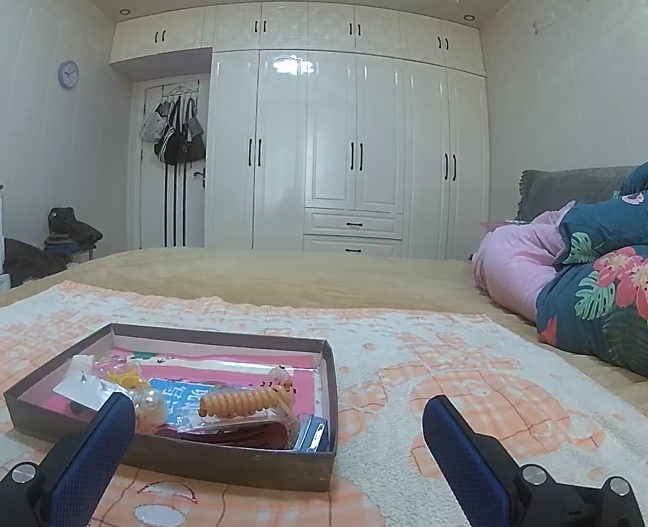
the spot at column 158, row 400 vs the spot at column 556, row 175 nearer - the spot at column 158, row 400
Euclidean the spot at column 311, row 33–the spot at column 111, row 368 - 302.2 centimeters
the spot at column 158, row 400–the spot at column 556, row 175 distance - 218.7 centimeters
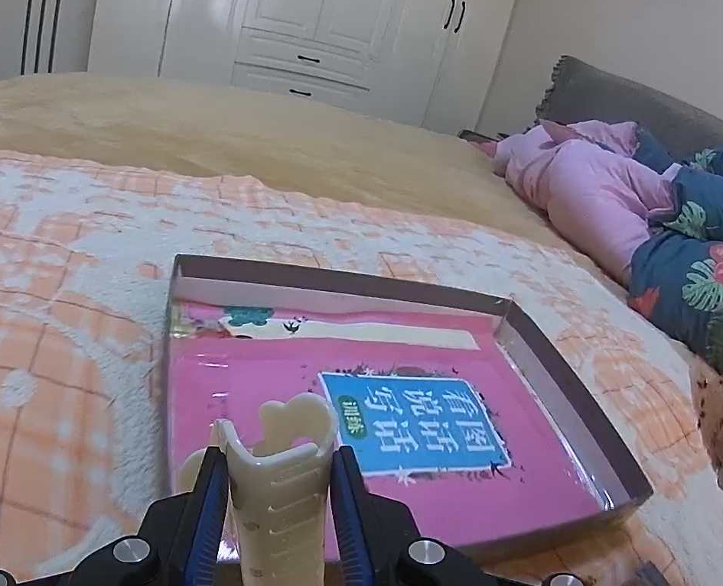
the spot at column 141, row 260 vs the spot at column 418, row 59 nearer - the spot at column 141, row 260
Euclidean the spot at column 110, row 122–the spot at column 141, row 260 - 52.7 centimeters
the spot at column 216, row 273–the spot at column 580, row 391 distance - 29.3 centimeters
